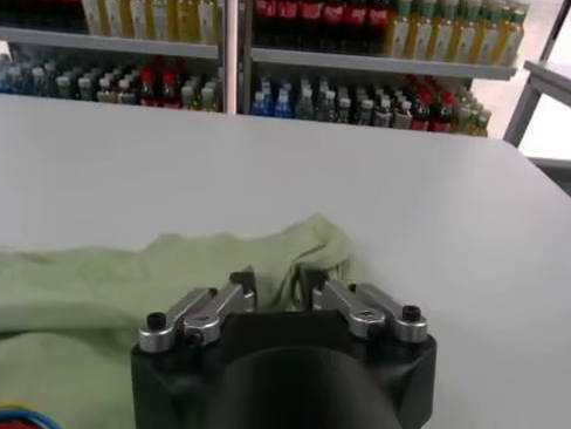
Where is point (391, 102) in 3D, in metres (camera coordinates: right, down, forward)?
(0.391, -0.412, 1.435)

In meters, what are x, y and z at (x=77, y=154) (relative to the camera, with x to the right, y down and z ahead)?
(-0.237, -0.069, 0.440)

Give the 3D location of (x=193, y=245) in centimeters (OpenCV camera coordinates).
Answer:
(-7.4, 2.5, 31.2)

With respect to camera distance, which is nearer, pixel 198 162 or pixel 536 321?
pixel 536 321

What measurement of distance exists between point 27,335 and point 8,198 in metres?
0.19

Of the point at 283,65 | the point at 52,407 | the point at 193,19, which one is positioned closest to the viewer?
the point at 52,407

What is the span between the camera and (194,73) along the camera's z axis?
1497 mm

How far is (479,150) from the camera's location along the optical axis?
0.54 metres

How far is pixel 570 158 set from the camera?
82.95 inches

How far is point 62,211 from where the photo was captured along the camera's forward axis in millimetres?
349

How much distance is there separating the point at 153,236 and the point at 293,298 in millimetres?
136

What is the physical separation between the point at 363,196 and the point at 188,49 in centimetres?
105.2

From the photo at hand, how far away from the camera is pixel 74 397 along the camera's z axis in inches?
8.08

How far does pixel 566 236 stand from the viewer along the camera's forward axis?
1.264 ft

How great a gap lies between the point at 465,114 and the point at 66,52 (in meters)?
1.52

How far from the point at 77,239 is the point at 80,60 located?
1487 millimetres

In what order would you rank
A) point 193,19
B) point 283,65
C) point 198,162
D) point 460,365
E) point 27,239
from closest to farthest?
point 460,365, point 27,239, point 198,162, point 193,19, point 283,65

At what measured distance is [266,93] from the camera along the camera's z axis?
1380mm

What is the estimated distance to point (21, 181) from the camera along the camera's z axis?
385 millimetres

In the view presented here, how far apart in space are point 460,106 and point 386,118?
31.7 cm

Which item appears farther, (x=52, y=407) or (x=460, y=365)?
(x=460, y=365)

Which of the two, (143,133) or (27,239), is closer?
(27,239)

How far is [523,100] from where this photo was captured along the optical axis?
1.17 m
